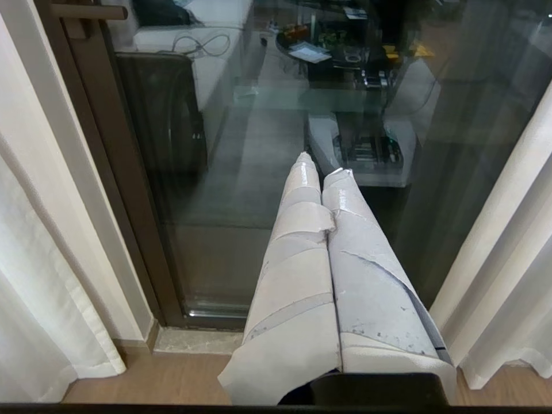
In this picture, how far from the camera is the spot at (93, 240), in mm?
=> Approximately 880 millimeters.
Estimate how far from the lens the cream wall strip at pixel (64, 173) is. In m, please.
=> 0.744 meters, roughly.
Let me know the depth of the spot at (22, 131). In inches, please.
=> Roughly 26.5 inches from the viewpoint.
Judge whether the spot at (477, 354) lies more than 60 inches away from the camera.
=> Nope.
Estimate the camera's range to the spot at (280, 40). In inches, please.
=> Looks like 25.7 inches.
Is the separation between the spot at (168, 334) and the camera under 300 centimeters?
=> Yep.
